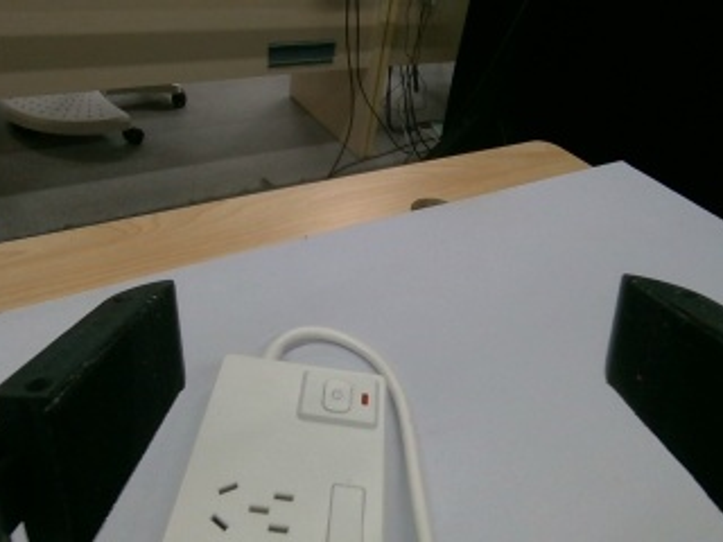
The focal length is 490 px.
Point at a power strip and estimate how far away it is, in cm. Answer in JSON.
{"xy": [285, 468], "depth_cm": 21.1}
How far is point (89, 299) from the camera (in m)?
0.30
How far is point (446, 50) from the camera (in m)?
1.59
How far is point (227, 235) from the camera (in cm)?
39.7
